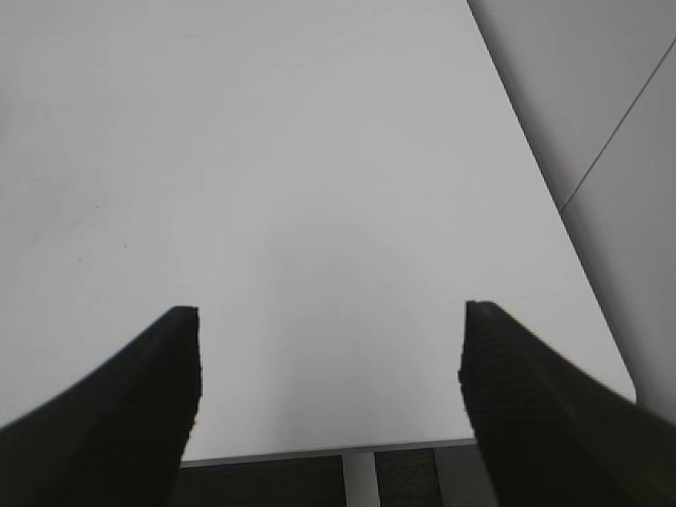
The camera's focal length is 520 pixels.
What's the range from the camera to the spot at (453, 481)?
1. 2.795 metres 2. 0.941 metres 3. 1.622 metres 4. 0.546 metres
2. 0.941 metres
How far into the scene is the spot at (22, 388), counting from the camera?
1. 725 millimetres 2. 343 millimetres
2. 343 millimetres
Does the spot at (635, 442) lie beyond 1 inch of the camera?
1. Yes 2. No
1. Yes
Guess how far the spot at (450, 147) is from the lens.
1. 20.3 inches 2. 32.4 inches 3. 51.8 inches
1. 20.3 inches
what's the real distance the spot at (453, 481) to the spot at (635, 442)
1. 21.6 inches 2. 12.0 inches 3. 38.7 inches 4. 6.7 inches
3. 38.7 inches
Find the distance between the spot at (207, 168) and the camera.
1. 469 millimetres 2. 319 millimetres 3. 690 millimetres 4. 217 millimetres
1. 469 millimetres
